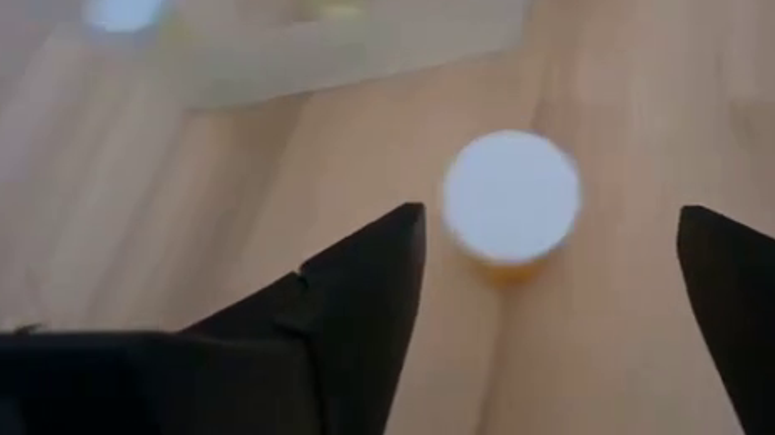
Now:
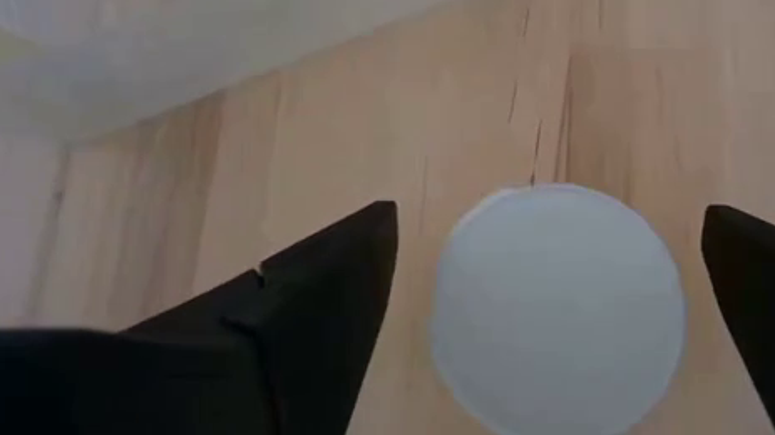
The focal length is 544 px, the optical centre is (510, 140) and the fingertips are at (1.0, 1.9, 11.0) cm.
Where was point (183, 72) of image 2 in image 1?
[286, 77]
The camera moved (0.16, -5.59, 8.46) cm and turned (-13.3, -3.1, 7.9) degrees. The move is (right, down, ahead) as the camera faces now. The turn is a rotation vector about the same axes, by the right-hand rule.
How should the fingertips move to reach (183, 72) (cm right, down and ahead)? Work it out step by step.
Same point in image 1: (286, 77)
Lens distortion: small
With the camera's turn undone = (286, 77) rotated by (13.3, 3.1, -7.9) degrees = (294, -23)
Disparity in x = 294 - 183 = 111 px
Pixels from centre = 294 - 510 = -216 px
Depth = (focal length · move right - pixels from centre · move ahead) / disparity = (544 · 0.16 - (-216) · 8.46) / 111 = (87.04 - (-1827.36)) / 111 = 1914.4 / 111 = 17.2 cm
Right of the camera = (x - centre x) · depth / focal length = (183 - 510) · 17.2 / 544 = -10.3 cm
Down from the camera = (y - centre y) · depth / focal length = (72 - 140) · 17.2 / 544 = -2.1 cm
From the fingertips = (right, down, depth) - fingertips = (-10.3, -2.1, 17.2) - (1.0, 1.9, 11.0) = (-11.3, -4.0, 6.2) cm
Between the fingers? no
